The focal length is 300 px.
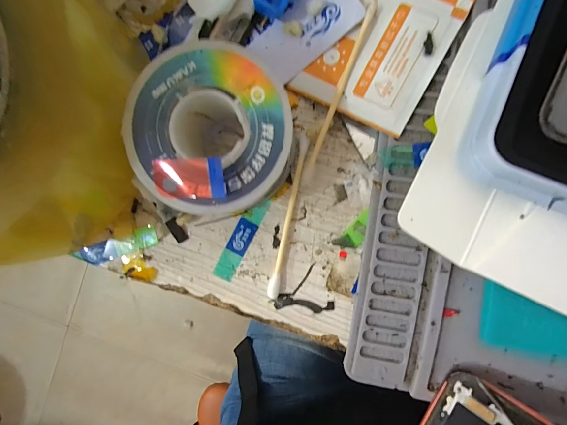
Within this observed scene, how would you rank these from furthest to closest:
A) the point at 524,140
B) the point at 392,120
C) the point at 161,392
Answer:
1. the point at 161,392
2. the point at 392,120
3. the point at 524,140

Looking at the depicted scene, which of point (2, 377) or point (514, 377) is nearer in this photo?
point (514, 377)

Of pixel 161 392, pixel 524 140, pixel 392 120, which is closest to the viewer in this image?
pixel 524 140

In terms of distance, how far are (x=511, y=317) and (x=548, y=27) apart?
0.309 ft

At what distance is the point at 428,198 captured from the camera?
10.3 cm

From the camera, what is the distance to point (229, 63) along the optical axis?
0.095 metres

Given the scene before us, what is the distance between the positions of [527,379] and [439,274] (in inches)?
2.05

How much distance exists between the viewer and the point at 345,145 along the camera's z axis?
124mm

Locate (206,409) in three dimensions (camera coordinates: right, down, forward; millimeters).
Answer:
(-119, 307, 468)

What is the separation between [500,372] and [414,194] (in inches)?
3.04

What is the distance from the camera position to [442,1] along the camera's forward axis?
4.39 inches

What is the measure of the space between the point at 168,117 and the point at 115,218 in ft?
0.197

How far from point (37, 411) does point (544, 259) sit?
50.84 inches

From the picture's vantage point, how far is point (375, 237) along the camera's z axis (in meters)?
0.115

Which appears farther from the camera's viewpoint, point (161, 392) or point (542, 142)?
point (161, 392)

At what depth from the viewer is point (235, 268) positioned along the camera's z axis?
0.417 ft

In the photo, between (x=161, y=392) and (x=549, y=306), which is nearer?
(x=549, y=306)

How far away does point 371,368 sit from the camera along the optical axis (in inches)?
4.69

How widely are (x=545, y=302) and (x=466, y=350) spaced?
32 mm

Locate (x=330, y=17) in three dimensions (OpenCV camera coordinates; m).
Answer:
(0.018, -0.075, 0.116)

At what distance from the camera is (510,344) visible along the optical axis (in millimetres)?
111

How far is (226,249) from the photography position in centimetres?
12.7

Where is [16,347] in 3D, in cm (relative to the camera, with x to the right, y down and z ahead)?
(-85.8, 43.4, 96.8)
